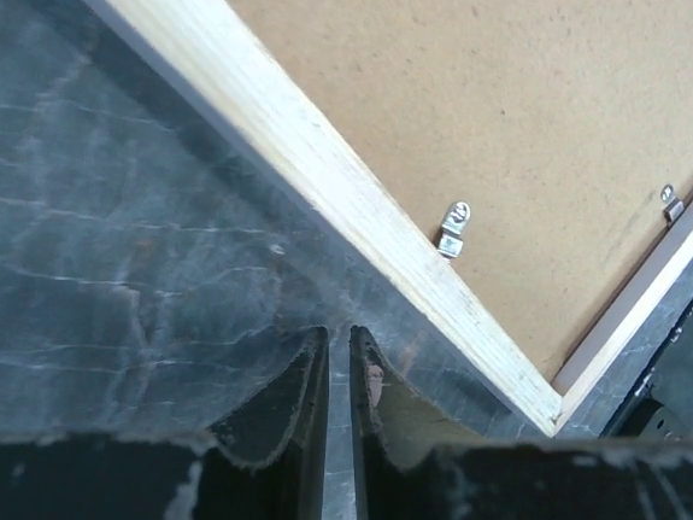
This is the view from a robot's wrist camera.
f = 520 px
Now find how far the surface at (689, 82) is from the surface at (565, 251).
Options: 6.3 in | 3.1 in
3.1 in

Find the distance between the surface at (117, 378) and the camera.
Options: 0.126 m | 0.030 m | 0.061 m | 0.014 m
0.126 m

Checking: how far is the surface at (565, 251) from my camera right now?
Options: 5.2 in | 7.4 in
7.4 in

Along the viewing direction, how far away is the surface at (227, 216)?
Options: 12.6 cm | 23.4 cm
12.6 cm

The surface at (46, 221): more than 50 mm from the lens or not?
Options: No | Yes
Yes

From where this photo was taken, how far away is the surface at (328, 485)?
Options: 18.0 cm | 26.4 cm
18.0 cm

